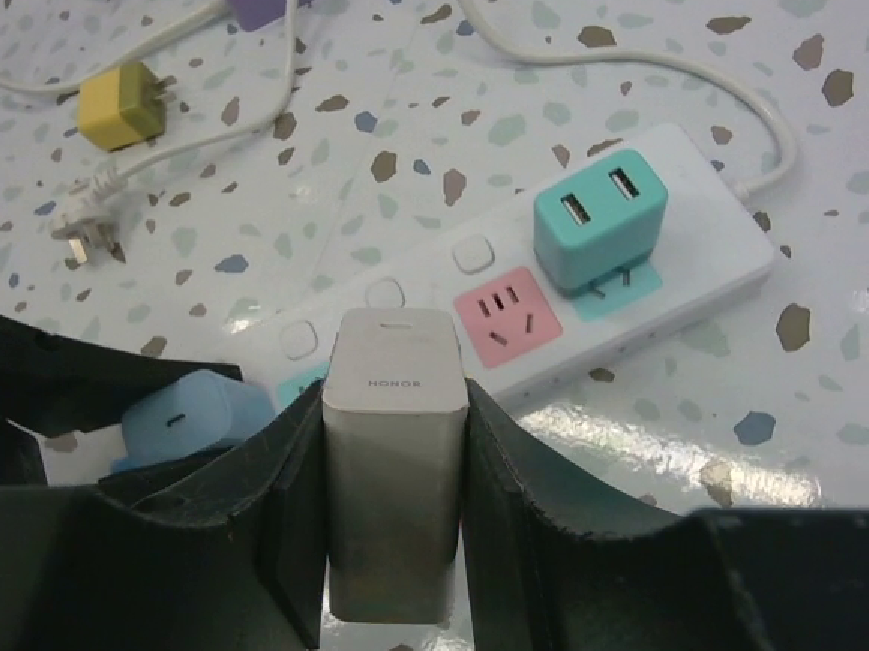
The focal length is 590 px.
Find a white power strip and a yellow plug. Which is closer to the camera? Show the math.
White power strip: pixel (710, 260), depth ≈ 22.3 cm
Yellow plug: pixel (120, 114), depth ≈ 34.2 cm
Depths: 22.3 < 34.2
Answer: white power strip
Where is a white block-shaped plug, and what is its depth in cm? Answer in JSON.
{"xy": [393, 395], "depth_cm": 11.6}
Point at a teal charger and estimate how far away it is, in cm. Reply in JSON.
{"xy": [601, 216], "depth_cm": 19.6}
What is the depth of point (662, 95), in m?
0.286
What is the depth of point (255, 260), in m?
0.314
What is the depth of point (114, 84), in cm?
34.9
